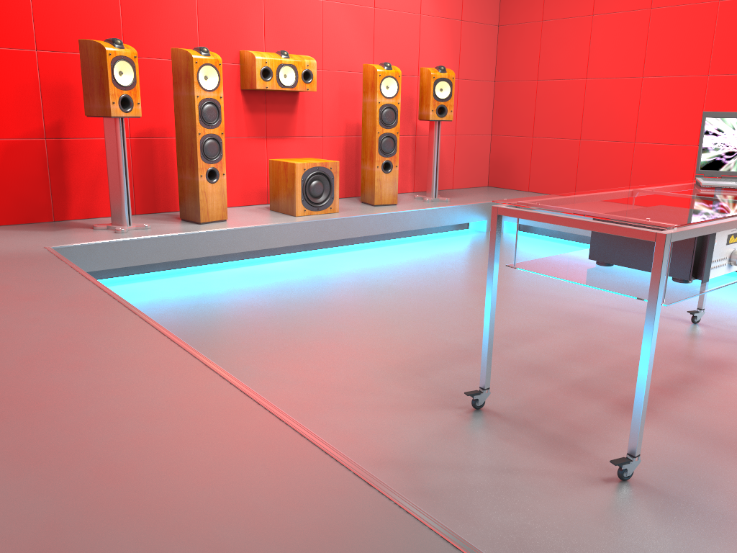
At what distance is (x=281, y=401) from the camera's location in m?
2.14

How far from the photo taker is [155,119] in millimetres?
4198

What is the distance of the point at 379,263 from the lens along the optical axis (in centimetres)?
411

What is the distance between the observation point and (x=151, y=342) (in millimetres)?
1951

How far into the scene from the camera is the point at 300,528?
1096mm

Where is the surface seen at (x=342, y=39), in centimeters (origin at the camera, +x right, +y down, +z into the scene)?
(-20, -184, 496)

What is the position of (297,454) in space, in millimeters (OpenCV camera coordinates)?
(-148, 372, 1331)

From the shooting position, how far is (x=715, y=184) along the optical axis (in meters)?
2.41

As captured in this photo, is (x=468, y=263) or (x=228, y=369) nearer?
(x=228, y=369)

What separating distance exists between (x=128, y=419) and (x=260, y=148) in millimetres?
3494

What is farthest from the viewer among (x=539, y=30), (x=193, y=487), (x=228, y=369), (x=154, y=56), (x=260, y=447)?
(x=539, y=30)

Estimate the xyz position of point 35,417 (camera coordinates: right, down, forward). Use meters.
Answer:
(-0.77, 0.32, 1.47)

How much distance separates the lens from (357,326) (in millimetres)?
2901

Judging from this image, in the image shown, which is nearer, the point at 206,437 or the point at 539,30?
the point at 206,437

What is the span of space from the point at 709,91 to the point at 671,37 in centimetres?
52

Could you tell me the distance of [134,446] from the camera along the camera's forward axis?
1.35 meters

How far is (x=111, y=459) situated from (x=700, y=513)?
1390mm

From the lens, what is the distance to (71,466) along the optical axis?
49.9 inches

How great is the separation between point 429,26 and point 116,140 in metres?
3.03

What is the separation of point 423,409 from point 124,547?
121cm

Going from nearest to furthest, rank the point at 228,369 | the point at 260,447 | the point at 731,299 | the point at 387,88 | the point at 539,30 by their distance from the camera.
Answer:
the point at 260,447
the point at 228,369
the point at 731,299
the point at 387,88
the point at 539,30

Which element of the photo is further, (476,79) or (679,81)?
(476,79)

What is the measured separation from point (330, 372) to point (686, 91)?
12.6ft
